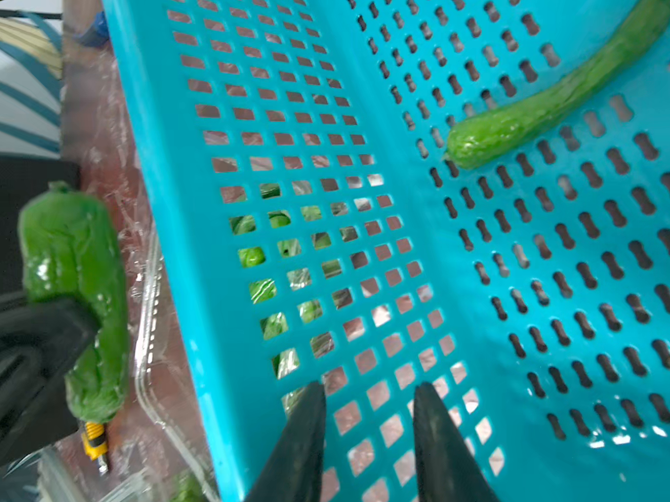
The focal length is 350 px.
Which side of the fingers is the teal basket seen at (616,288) on, and how far over? No need to be exact.
9 centimetres to the right.
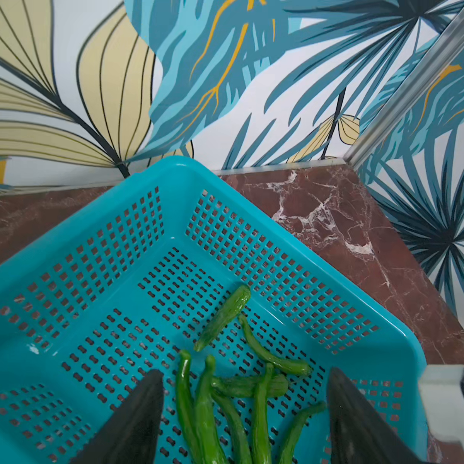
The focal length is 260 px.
Which side of the fingers is the teal basket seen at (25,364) on, and how far over? No need to be exact.
19 centimetres to the left.
